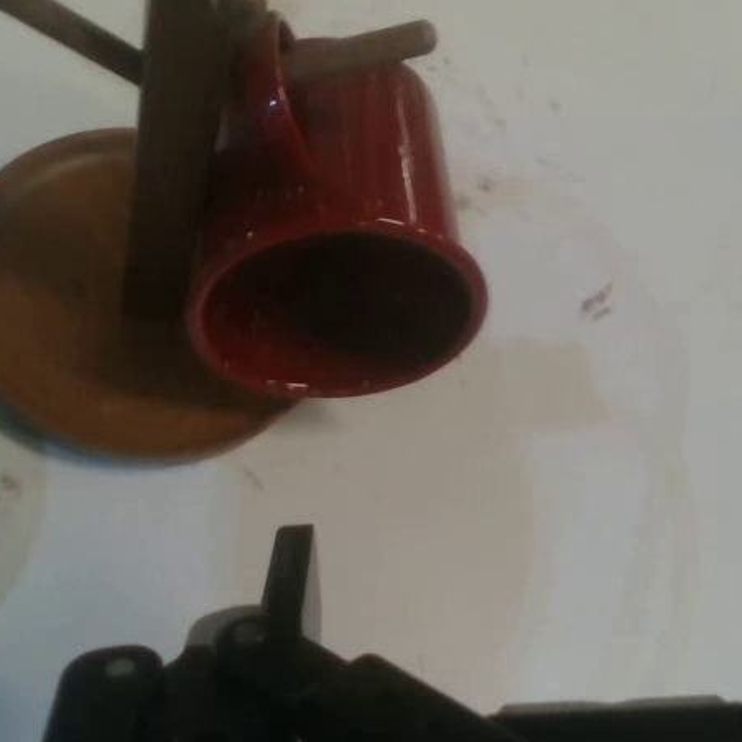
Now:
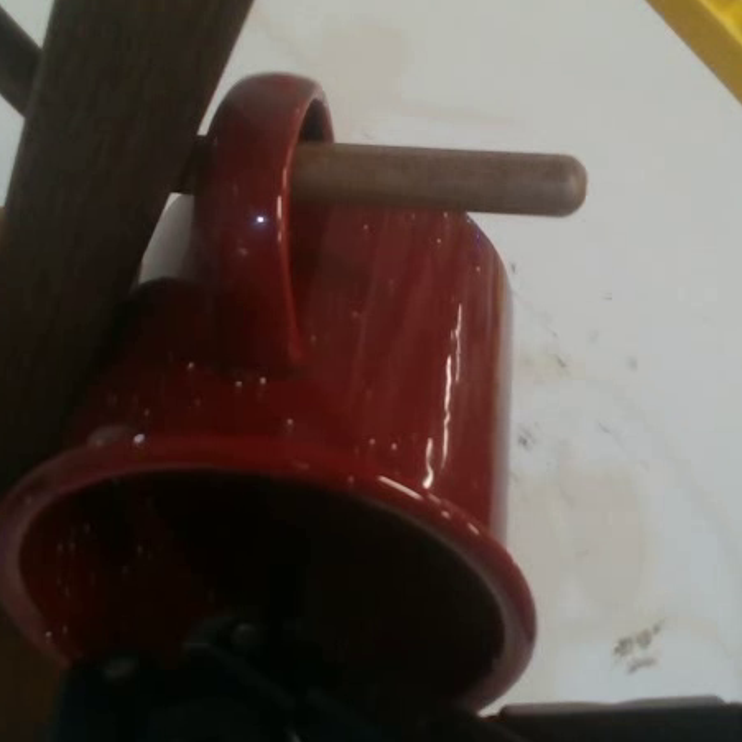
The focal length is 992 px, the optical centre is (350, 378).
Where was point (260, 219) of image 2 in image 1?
[273, 102]
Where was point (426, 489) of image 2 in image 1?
[406, 219]
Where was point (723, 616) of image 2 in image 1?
[653, 268]
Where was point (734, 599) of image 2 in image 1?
[660, 254]
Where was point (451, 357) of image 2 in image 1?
[400, 145]
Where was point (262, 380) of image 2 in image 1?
[300, 188]
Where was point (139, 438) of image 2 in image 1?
[249, 234]
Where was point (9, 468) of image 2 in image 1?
[163, 289]
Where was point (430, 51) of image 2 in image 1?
out of view
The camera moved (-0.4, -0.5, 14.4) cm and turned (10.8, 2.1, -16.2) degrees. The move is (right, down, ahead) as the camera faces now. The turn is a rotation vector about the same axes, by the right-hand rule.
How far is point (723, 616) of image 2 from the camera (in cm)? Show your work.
In image 1: (653, 268)
Lens distortion: small
Corrected for the turn = (653, 268) rotated by (-10.8, -2.1, 16.2) degrees = (608, 537)
Shift in x = 608 - 723 = -115 px
Pixels from centre = 608 - 350 = 258 px
Depth = (focal length * move right - pixels from centre * move ahead) / shift = (992 * (-0.4) - 258 * 14.4) / (-115) = (-396.8 - 3715.2) / (-115) = -4112 / (-115) = 35.8 cm
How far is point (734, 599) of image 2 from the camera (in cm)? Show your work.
In image 1: (660, 254)
Lens distortion: small
Corrected for the turn = (660, 254) rotated by (-10.8, -2.1, 16.2) degrees = (617, 525)
Shift in x = 617 - 734 = -117 px
Pixels from centre = 617 - 350 = 267 px
Depth = (focal length * move right - pixels from centre * move ahead) / shift = (992 * (-0.4) - 267 * 14.4) / (-117) = (-396.8 - 3844.8) / (-117) = -4241.6 / (-117) = 36.3 cm
